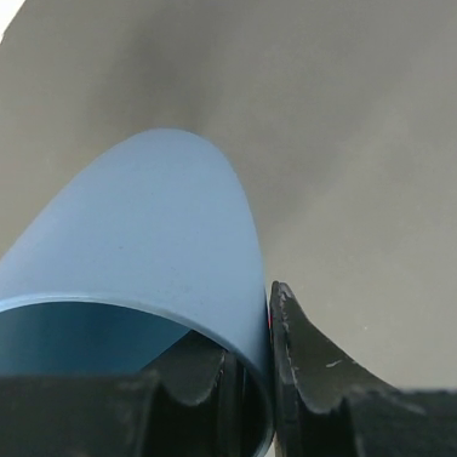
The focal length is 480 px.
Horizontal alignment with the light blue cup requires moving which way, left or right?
left

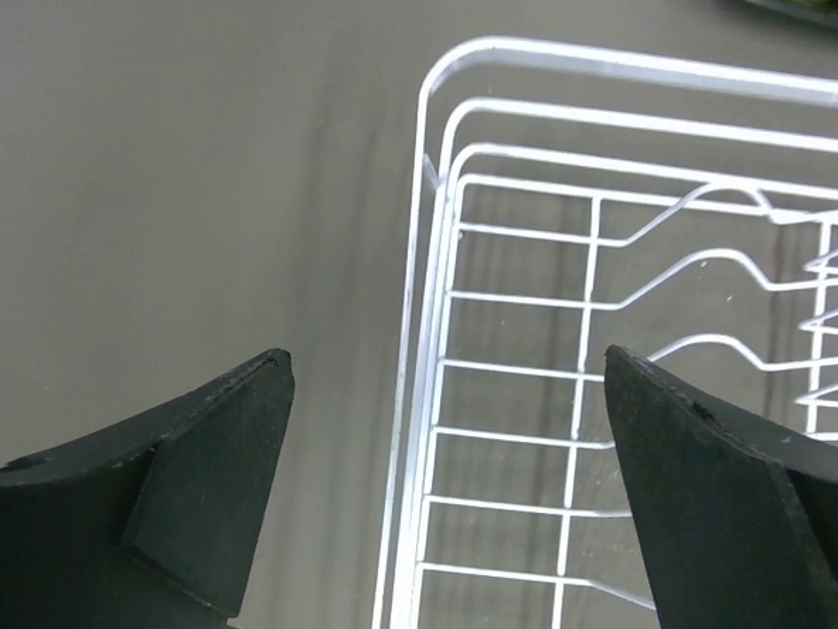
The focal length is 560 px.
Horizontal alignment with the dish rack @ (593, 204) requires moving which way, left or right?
right

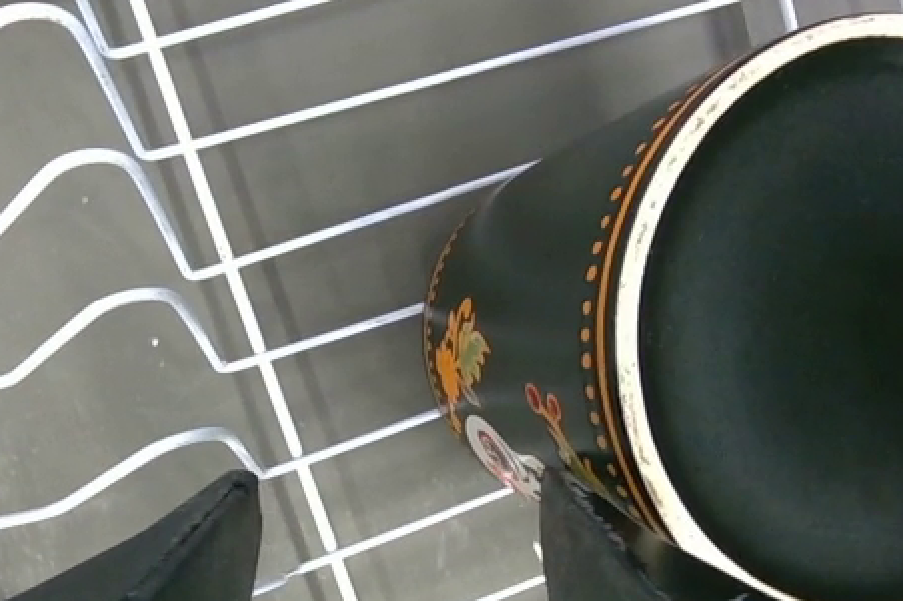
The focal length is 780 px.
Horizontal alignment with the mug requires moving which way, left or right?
right

